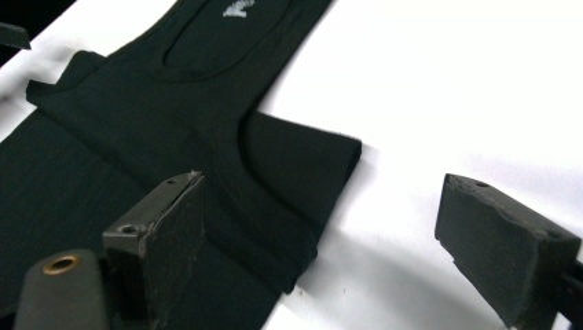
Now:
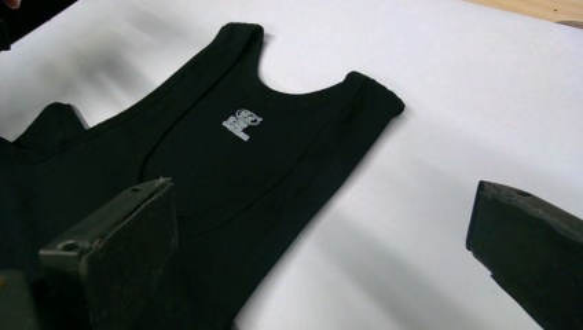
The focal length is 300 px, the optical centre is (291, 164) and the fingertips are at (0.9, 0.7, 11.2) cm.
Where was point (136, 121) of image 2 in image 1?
[152, 37]
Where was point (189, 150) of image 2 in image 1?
[199, 38]
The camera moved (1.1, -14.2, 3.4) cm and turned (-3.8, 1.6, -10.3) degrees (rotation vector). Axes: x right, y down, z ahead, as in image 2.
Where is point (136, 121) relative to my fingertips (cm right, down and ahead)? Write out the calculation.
Same point in image 1: (152, 37)
Lens distortion: small
Without the rotation = (152, 37) rotated by (3.8, -1.6, 10.3) degrees = (165, -14)
Disparity in y = -14 - 121 = -135 px
Pixels from centre = -14 - 164 = -178 px
Depth = (focal length * move down - pixels from centre * move ahead) / disparity = (300 * (-14.2) - (-178) * 3.4) / (-135) = (-4260 - (-605.2)) / (-135) = -3654.8 / (-135) = 27.1 cm
Right of the camera = (x - centre x) * depth / focal length = (136 - 291) * 27.1 / 300 = -14.0 cm
Down from the camera = (y - centre y) * depth / focal length = (121 - 164) * 27.1 / 300 = -3.9 cm
Offset = (right, down, depth) - fingertips = (-14.0, -3.9, 27.1) - (0.9, 0.7, 11.2) = (-14.9, -4.6, 15.9) cm
Would the fingertips close on that exact spot? no
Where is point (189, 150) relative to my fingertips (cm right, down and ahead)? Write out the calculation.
Same point in image 1: (199, 38)
Lens distortion: small
Without the rotation = (199, 38) rotated by (3.8, -1.6, 10.3) degrees = (214, -3)
Disparity in y = -3 - 150 = -153 px
Pixels from centre = -3 - 164 = -167 px
Depth = (focal length * move down - pixels from centre * move ahead) / disparity = (300 * (-14.2) - (-167) * 3.4) / (-153) = (-4260 - (-567.8)) / (-153) = -3692.2 / (-153) = 24.1 cm
Right of the camera = (x - centre x) * depth / focal length = (189 - 291) * 24.1 / 300 = -8.2 cm
Down from the camera = (y - centre y) * depth / focal length = (150 - 164) * 24.1 / 300 = -1.1 cm
Offset = (right, down, depth) - fingertips = (-8.2, -1.1, 24.1) - (0.9, 0.7, 11.2) = (-9.1, -1.8, 12.9) cm
Would the fingertips close on that exact spot? no
